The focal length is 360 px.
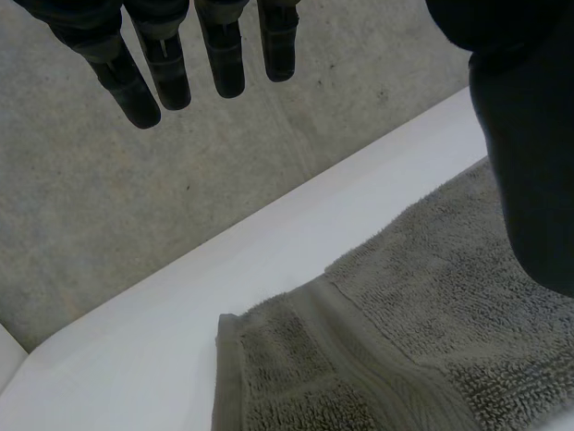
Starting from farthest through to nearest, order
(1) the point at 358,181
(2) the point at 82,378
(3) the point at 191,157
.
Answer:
(3) the point at 191,157, (1) the point at 358,181, (2) the point at 82,378

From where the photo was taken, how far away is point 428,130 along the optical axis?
62.2cm

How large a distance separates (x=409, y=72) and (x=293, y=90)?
0.26 metres

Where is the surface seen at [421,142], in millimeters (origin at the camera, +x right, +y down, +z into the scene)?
(215, -116, 579)

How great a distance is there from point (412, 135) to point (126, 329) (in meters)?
0.55

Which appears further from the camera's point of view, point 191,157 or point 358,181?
point 191,157

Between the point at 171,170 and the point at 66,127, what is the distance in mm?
169

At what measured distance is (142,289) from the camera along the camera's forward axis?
0.58 meters

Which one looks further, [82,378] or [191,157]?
[191,157]

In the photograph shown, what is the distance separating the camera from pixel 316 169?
0.70m

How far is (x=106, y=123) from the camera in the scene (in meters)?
0.58

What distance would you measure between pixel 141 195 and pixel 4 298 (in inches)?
10.42

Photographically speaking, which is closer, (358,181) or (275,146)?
(358,181)

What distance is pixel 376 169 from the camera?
564 millimetres

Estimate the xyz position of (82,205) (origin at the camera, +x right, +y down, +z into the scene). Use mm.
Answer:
(-331, -16, 586)

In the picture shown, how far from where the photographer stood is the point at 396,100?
2.427ft

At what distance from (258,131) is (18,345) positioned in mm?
522

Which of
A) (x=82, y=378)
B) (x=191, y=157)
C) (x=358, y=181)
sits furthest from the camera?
(x=191, y=157)

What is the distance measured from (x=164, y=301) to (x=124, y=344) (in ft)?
0.24

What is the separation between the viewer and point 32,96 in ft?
1.77

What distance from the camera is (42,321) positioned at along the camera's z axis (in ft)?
1.95

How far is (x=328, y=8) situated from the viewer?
66.4cm

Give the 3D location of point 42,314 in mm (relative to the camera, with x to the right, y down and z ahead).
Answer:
(-401, 163, 591)
